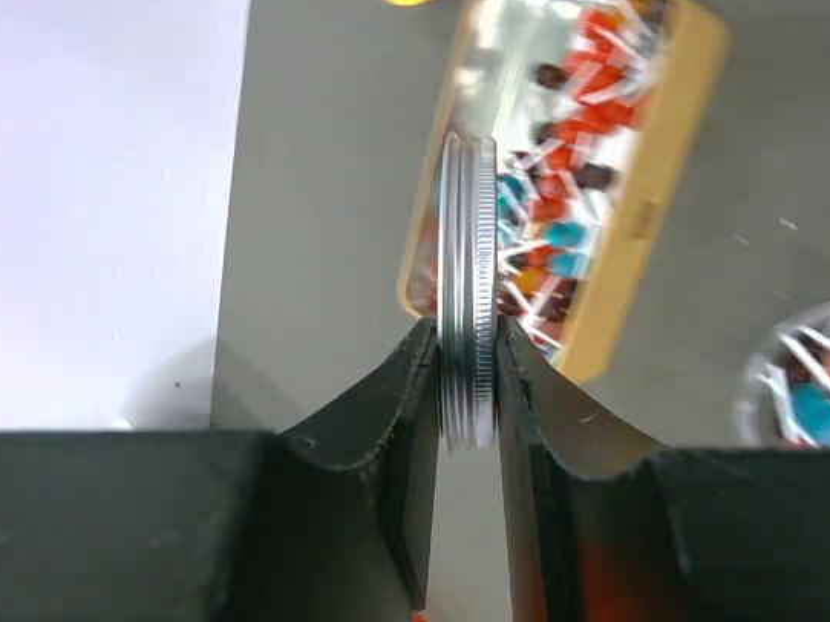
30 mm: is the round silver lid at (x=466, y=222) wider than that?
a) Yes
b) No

b

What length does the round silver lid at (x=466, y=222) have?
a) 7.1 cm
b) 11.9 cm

a

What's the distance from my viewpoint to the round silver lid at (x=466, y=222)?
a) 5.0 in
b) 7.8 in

a

